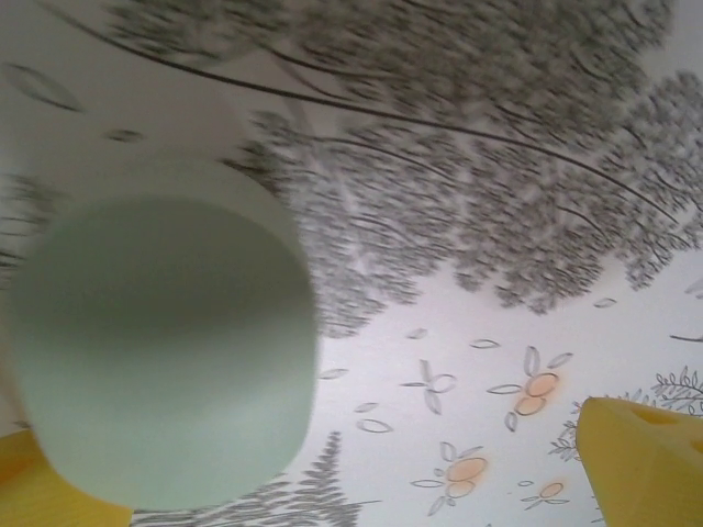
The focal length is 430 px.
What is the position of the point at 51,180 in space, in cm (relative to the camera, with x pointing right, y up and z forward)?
(-4.8, 1.3, 6.7)

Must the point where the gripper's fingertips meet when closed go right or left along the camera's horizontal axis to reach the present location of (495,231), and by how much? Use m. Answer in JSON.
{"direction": "right", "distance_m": 0.028}

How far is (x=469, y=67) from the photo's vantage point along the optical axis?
72 mm

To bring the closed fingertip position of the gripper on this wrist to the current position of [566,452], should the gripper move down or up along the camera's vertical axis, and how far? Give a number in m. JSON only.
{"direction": "down", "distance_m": 0.029}

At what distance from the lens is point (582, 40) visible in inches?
2.92

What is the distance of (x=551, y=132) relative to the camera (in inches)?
3.21

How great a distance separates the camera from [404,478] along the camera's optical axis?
0.128 metres

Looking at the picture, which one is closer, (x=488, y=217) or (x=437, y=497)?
(x=488, y=217)

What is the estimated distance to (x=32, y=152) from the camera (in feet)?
0.211

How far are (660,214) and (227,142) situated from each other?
0.315 ft

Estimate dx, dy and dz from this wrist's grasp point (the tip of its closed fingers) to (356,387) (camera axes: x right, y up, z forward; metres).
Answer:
(-0.002, 0.005, 0.010)

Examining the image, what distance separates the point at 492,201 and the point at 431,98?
25mm

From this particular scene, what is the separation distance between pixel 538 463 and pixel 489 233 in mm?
94

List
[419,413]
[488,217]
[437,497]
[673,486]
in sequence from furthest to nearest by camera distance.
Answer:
[437,497]
[419,413]
[488,217]
[673,486]

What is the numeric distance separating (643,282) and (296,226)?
0.090 meters

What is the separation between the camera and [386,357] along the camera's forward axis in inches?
3.98

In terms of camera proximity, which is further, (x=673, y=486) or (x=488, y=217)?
(x=488, y=217)

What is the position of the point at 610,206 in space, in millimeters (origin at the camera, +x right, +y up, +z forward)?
(56, 13, 93)

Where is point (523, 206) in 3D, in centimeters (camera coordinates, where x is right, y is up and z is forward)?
(3.5, 1.2, 8.9)

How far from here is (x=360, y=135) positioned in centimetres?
7.4

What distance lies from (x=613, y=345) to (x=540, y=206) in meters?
0.055

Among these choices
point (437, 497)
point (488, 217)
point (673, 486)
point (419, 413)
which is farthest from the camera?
point (437, 497)

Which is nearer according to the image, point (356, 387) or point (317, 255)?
point (317, 255)

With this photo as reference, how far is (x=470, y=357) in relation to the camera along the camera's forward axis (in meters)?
0.108

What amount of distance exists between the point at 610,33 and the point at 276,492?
131 millimetres

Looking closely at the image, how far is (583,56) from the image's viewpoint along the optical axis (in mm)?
76

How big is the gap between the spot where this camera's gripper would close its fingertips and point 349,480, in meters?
0.040
